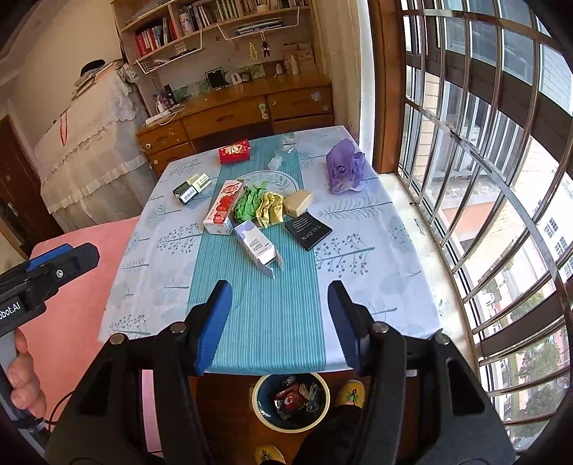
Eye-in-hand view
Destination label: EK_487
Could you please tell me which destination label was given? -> The destination label given is EK_487.
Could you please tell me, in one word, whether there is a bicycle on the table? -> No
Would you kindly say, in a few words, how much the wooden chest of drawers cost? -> Can't tell from the photo.
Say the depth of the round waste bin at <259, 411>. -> 504 millimeters
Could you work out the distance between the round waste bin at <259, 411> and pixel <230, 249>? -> 552 millimeters
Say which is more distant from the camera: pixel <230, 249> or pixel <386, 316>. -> Pixel <230, 249>
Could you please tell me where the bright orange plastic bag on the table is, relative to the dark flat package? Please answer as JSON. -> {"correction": "The plastic bag beyond the dark flat package is purple, not bright orange", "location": "behind and to the right of the dark flat package"}
